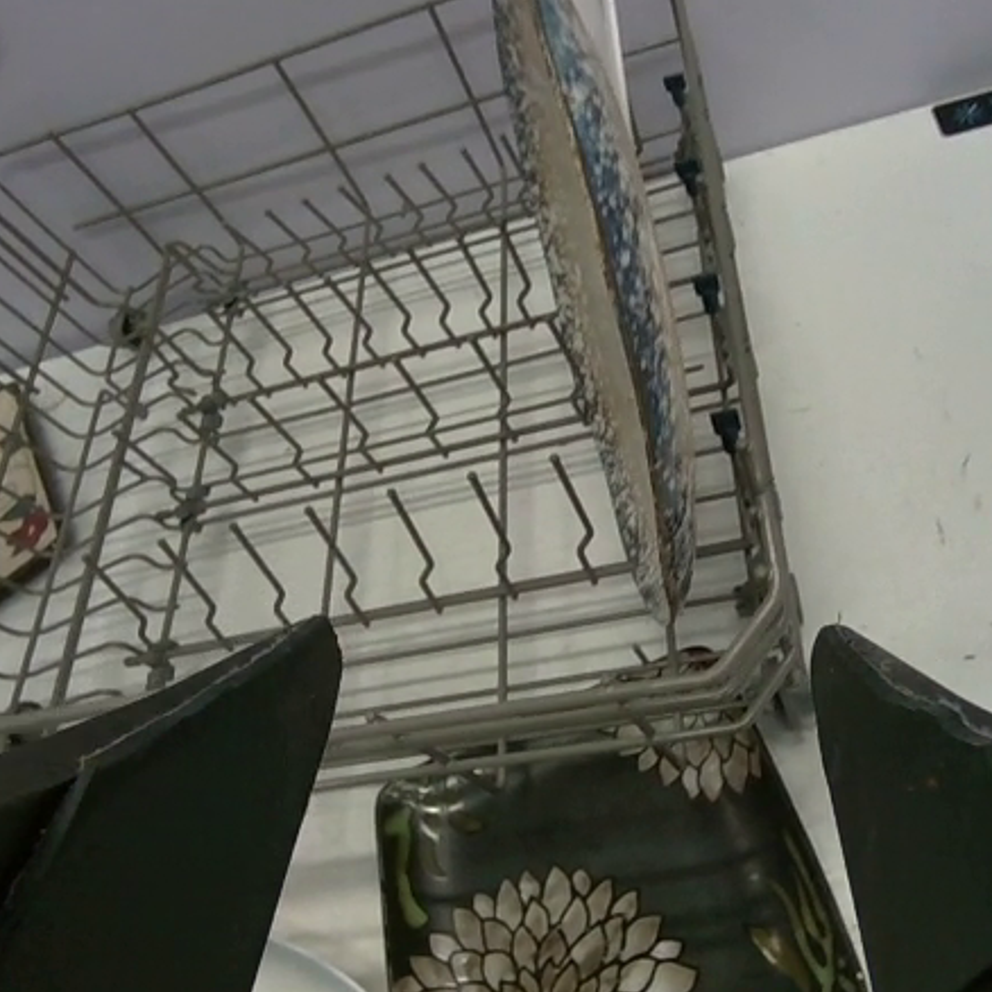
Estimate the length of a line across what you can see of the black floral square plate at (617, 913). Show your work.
True span ≈ 20.0 cm
Opposite edges: (388, 958), (829, 893)
Span in the image = √((829 - 388)² + (958 - 893)²) = 446 px
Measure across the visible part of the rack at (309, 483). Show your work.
True span ≈ 46.0 cm
Opposite edges: (309, 45), (348, 785)
Span in the image = √((348 - 309)² + (785 - 45)²) = 741 px
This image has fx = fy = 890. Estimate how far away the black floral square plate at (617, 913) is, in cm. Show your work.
Depth = focal length · true span / span in the image = 890 · 20.0 / 446 = 39.9 cm
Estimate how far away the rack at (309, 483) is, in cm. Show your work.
Depth = focal length · true span / span in the image = 890 · 46.0 / 741 = 55.2 cm
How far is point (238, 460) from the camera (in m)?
0.626
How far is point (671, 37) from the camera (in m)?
0.555
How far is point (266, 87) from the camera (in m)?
0.578
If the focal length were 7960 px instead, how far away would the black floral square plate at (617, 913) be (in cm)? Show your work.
Depth = focal length · true span / span in the image = 7960 · 20.0 / 446 = 357.0 cm
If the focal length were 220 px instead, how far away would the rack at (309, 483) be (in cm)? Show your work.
Depth = focal length · true span / span in the image = 220 · 46.0 / 741 = 13.7 cm
